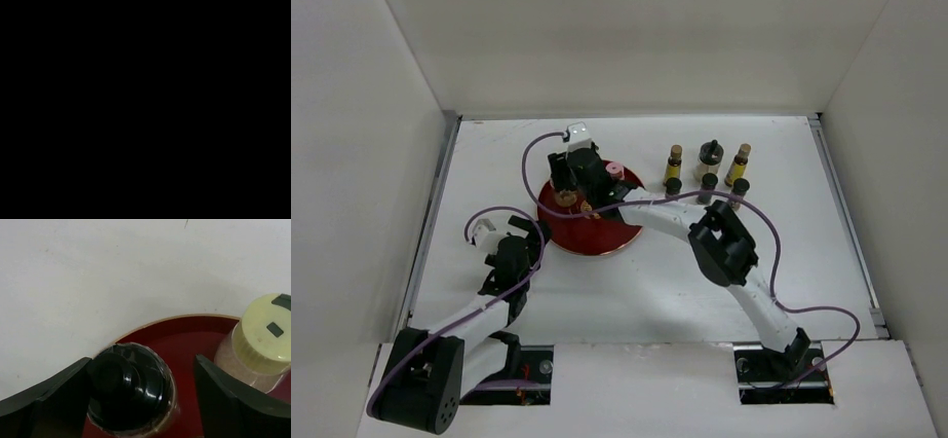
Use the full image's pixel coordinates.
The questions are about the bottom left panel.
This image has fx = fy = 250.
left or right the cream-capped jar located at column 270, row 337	right
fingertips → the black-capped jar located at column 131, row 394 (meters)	0.020
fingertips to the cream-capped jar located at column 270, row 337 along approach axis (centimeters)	1.3
